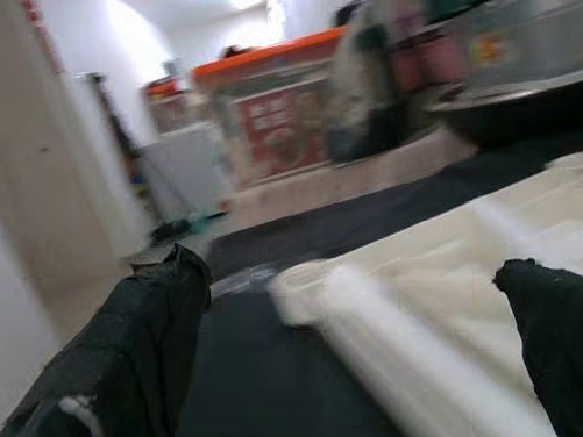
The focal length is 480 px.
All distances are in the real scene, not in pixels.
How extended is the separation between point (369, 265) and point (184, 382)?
1.021 feet

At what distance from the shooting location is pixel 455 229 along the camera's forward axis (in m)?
0.415

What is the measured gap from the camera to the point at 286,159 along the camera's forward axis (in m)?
1.018

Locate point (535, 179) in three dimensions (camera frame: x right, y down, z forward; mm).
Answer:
(245, -39, 456)

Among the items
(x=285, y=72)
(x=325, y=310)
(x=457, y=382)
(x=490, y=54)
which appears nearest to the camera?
(x=457, y=382)

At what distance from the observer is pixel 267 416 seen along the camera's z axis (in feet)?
0.936

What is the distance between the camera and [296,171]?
3.366 ft

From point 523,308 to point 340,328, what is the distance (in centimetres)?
22.8

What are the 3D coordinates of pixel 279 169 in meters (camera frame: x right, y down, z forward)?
(-0.024, -0.106, 1.024)

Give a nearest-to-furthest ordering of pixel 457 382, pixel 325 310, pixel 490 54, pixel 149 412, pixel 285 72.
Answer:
pixel 149 412
pixel 457 382
pixel 325 310
pixel 490 54
pixel 285 72

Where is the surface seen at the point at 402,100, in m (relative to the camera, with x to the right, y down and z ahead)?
(0.248, -0.264, 1.044)

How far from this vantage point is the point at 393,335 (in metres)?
0.263

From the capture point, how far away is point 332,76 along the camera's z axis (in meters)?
0.970

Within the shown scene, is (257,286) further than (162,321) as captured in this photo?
Yes

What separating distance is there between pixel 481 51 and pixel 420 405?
0.711 m

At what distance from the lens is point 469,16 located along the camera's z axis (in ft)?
2.509

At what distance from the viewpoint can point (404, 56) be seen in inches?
40.18

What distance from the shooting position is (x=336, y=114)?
983 mm

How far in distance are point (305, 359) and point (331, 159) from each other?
0.708 metres

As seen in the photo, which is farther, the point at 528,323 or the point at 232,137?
the point at 232,137

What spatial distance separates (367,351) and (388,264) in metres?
0.117

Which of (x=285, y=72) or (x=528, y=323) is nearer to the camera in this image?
(x=528, y=323)

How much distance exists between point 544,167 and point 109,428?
24.27 inches
